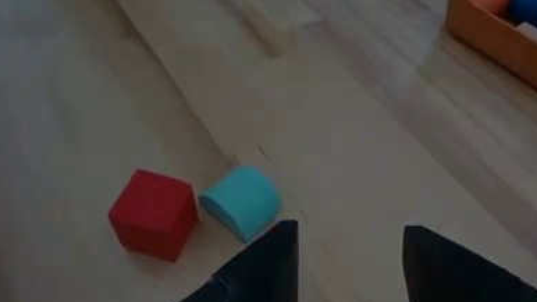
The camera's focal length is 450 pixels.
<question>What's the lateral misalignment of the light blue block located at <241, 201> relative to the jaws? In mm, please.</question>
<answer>left: 49 mm</answer>
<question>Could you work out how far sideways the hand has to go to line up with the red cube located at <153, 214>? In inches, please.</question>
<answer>left: 3.4 in</answer>
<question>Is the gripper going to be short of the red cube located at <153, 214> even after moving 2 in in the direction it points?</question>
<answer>yes</answer>
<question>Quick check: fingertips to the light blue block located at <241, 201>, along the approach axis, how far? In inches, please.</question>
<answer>4.7 in</answer>
